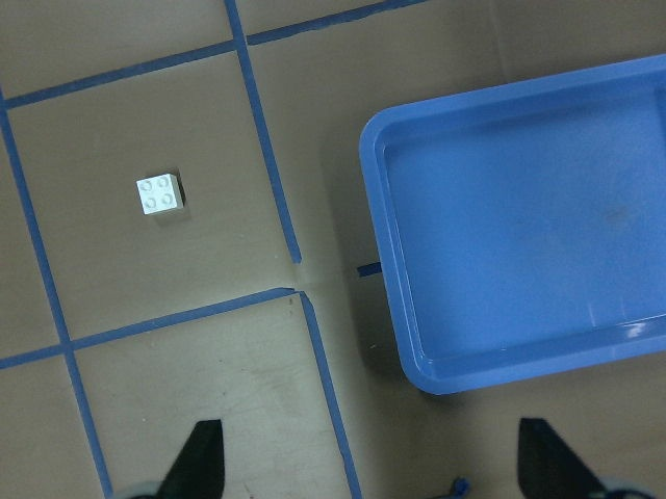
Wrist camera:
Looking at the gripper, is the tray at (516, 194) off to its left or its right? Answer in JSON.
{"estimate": "right"}

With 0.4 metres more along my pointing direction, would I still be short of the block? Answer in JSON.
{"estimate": false}

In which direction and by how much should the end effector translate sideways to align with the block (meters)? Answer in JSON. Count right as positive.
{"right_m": -0.180}

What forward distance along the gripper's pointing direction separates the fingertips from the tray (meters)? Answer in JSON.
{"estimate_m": 0.315}

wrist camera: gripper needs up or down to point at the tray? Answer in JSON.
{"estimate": "up"}

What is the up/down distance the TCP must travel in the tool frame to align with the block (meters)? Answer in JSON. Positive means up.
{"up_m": 0.080}

